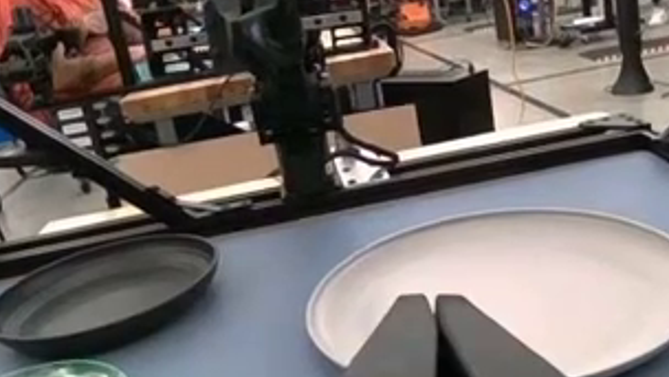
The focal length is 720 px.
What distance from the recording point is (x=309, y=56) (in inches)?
27.46

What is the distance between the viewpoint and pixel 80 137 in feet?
6.717

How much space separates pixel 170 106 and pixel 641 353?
1624 mm

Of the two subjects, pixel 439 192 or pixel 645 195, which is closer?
pixel 645 195

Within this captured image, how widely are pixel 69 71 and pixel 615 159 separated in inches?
68.89

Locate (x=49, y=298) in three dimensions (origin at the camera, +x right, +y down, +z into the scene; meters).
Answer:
(-0.254, 0.099, 0.645)

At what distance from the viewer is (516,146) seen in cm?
81.2

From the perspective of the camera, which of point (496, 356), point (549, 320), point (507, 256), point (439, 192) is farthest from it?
point (439, 192)

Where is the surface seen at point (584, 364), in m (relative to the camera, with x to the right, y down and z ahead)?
(0.142, 0.100, 0.395)

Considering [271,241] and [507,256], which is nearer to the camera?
[507,256]

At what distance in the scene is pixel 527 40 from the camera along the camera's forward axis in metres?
4.942

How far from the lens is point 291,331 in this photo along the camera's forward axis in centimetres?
51.1

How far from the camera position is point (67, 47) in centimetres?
210.9

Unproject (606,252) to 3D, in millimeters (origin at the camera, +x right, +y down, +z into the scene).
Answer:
(204, 48, 525)

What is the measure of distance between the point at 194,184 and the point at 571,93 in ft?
9.064

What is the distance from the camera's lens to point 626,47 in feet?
13.616

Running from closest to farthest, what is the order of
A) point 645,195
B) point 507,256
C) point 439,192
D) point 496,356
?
point 496,356 < point 507,256 < point 645,195 < point 439,192

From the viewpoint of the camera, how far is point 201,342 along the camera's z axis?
1.713ft

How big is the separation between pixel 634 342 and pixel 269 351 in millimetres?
237

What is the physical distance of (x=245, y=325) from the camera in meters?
0.536

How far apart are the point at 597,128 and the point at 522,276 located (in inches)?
13.90

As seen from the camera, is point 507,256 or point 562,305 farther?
point 507,256

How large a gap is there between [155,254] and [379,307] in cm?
27.1
